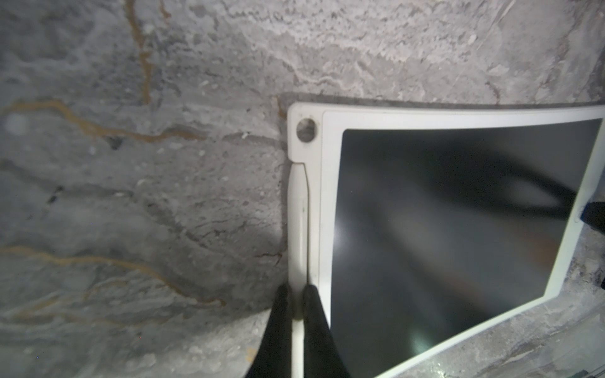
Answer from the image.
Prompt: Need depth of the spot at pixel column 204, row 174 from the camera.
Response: 7.0 cm

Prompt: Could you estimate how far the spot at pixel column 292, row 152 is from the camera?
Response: 7.5 cm

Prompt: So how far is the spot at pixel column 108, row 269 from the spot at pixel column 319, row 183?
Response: 7.5 cm

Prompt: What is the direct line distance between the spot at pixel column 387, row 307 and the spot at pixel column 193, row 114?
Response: 12.4 cm

